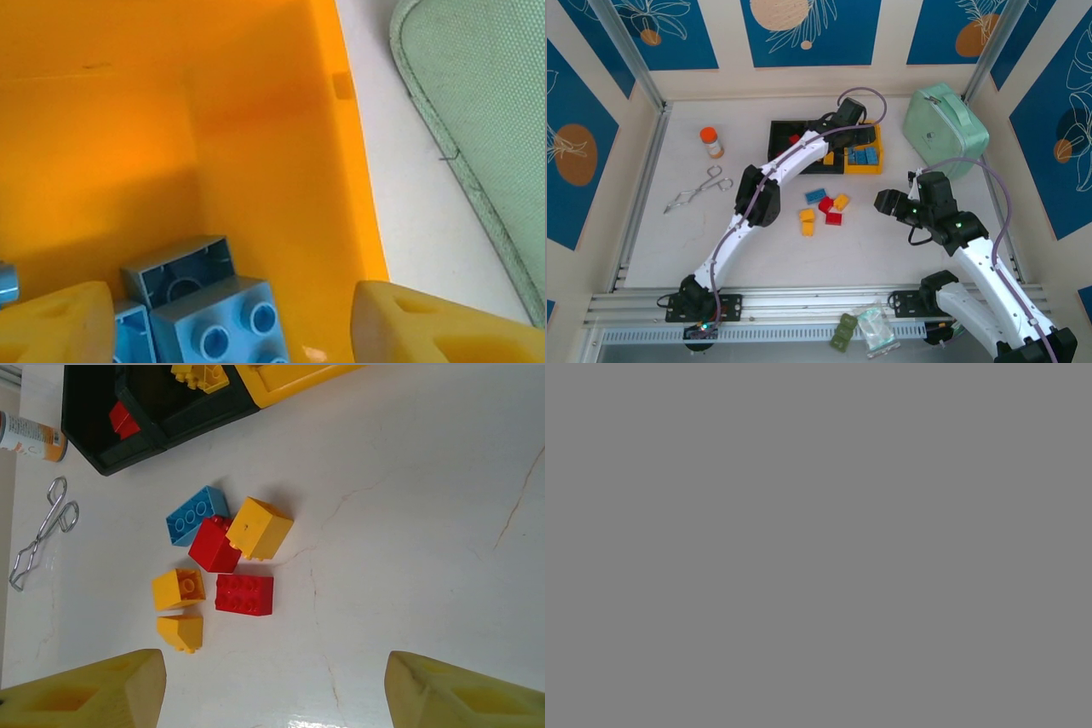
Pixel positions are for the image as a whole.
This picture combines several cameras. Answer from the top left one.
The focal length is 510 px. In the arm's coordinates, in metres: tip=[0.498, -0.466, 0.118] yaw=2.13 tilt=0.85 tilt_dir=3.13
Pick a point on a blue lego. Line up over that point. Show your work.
Blue lego: at (226, 353)
Going straight down, the gripper lands at: (95, 281)
Gap right in the picture: about 0.024 m
Gap up in the picture: about -0.017 m
Picture right, in the arm's axes = (cos(yaw), sin(yaw)) = (cos(2.13), sin(2.13)) = (-0.531, 0.848)
Picture up, in the arm's axes = (-sin(yaw), cos(yaw)) = (-0.848, -0.531)
Move = gap right * picture right + gap up * picture up = 0.024 * (-0.531, 0.848) + (-0.017) * (-0.848, -0.531) = (0.002, 0.029) m
Target = tip + move = (0.498, -0.466) + (0.002, 0.029) = (0.500, -0.437) m
Distance to move = sqrt(0.002^2 + 0.029^2) = 0.029 m
Lined up before moving (within 0.02 m)? 0.029 >= 0.02, so no
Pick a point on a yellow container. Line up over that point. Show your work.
Yellow container: at (256, 88)
Going straight down, the gripper lands at: (95, 281)
Gap right in the picture: about 0.033 m
Gap up in the picture: about 0.057 m
Picture right, in the arm's axes = (cos(yaw), sin(yaw)) = (cos(2.13), sin(2.13)) = (-0.531, 0.848)
Picture up, in the arm's axes = (-sin(yaw), cos(yaw)) = (-0.848, -0.531)
Move = gap right * picture right + gap up * picture up = 0.033 * (-0.531, 0.848) + 0.057 * (-0.848, -0.531) = (-0.066, -0.002) m
Target = tip + move = (0.498, -0.466) + (-0.066, -0.002) = (0.432, -0.468) m
Distance to move = sqrt((-0.066)^2 + (-0.002)^2) = 0.066 m
Lined up before moving (within 0.02 m)? 0.066 >= 0.02, so no
